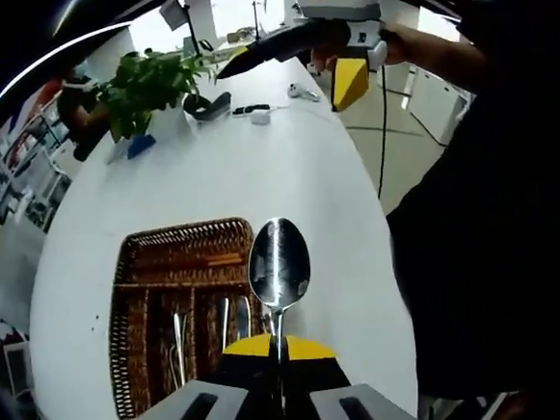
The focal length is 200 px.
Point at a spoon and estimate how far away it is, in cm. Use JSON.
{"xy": [279, 270], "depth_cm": 12.2}
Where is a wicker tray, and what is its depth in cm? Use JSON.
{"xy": [179, 270], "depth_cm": 30.8}
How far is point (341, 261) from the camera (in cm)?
30.7
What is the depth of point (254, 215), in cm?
35.9
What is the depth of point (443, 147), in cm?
154.0
